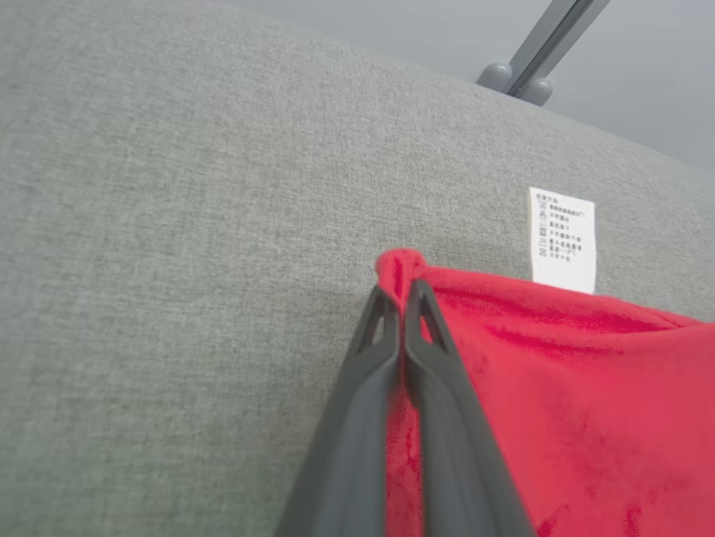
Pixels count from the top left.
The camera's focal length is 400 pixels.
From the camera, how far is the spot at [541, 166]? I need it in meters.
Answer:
0.215 meters
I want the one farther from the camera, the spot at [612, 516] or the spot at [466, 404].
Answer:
The spot at [612, 516]
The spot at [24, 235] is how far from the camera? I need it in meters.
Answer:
0.124 meters
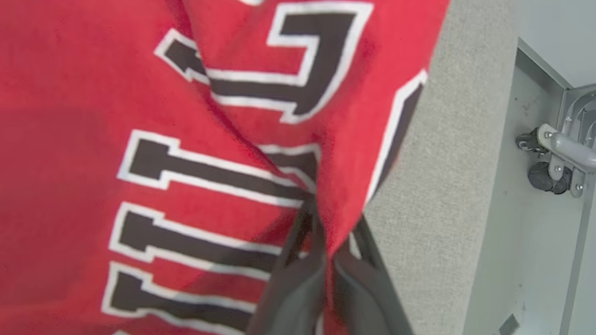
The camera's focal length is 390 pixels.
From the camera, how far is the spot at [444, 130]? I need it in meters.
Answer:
0.240 meters
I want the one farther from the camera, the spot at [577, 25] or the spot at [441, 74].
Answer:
The spot at [577, 25]
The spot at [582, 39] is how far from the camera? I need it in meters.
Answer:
0.622 meters
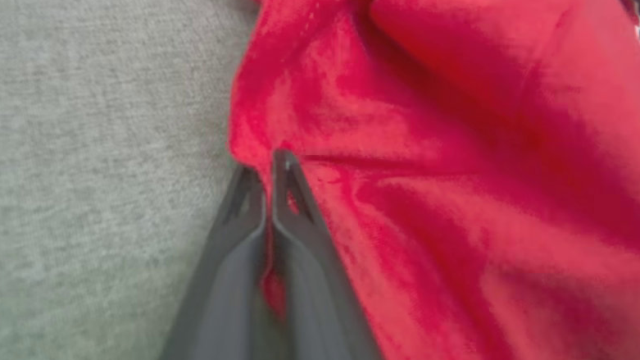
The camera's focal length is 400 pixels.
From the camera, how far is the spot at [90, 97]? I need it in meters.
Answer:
0.094 meters
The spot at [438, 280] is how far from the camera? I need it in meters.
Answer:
0.094 meters
